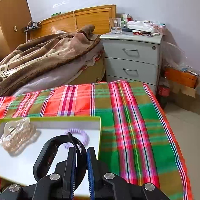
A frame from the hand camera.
Pixel [126, 149] lies at roughly 22 cm from the camera.
The black wristband at [49, 156] lies at roughly 12 cm from the camera.
Pixel [112, 56] lies at roughly 88 cm from the camera.
Pixel [49, 97] lies at roughly 38 cm from the camera.
Pixel [16, 110] lies at roughly 36 cm from the camera.
Pixel [125, 28] lies at roughly 87 cm from the camera.
Of pixel [10, 154] and pixel [162, 89], the shallower in depth is pixel [10, 154].
